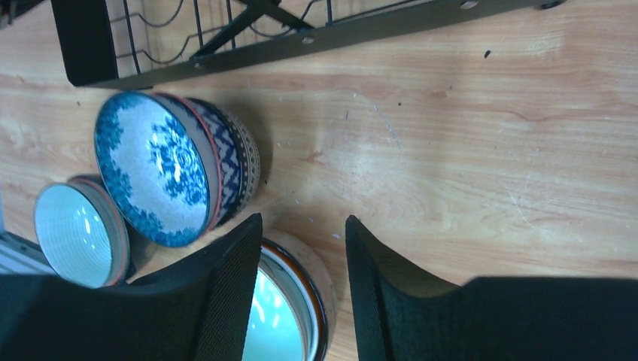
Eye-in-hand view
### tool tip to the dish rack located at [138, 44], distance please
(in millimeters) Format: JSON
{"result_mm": 327}

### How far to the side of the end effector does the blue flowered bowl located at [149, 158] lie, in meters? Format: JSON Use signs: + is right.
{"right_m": -0.139}

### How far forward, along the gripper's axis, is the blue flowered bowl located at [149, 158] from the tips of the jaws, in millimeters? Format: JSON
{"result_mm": 112}

